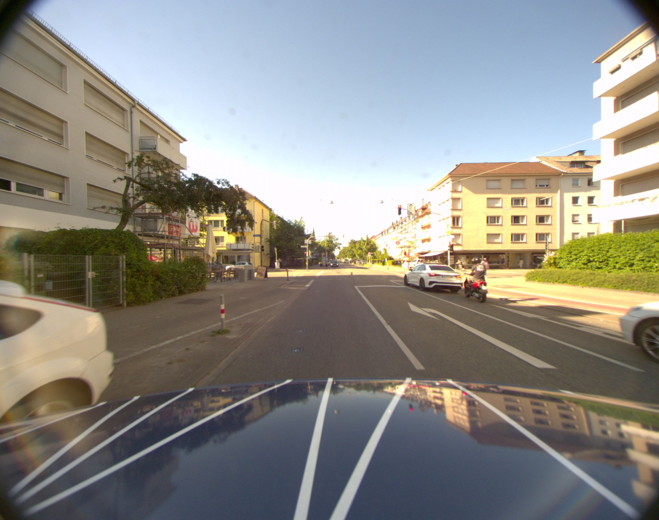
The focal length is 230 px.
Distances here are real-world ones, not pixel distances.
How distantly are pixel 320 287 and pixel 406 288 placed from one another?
5.07m

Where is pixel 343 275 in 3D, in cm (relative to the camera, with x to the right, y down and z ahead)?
(123, 127, 2251)

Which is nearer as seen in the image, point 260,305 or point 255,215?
point 260,305

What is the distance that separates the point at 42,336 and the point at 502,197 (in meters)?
45.3

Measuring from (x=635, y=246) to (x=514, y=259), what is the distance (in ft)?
96.6

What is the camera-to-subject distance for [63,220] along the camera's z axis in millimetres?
11478

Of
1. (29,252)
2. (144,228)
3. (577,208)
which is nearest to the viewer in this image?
(29,252)

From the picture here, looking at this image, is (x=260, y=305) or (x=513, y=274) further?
(x=513, y=274)

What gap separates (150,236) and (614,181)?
3243 cm

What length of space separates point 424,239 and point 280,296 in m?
46.6

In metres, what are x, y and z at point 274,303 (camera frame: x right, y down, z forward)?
(-2.20, 1.60, 9.13)

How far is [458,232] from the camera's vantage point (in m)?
35.6

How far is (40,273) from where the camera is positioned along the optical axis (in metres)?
5.06

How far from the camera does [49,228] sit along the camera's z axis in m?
10.9

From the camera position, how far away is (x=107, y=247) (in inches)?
285

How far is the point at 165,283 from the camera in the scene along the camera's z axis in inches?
334

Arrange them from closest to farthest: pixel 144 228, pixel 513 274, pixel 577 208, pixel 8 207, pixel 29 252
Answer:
pixel 29 252 → pixel 8 207 → pixel 144 228 → pixel 513 274 → pixel 577 208

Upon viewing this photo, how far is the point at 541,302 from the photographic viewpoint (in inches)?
339

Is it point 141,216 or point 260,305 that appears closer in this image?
point 260,305

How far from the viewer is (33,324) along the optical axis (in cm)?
177

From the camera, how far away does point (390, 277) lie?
1964 cm

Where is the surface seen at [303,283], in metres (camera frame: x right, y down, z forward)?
(-1.99, 1.52, 16.73)

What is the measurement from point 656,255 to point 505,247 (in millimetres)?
27861
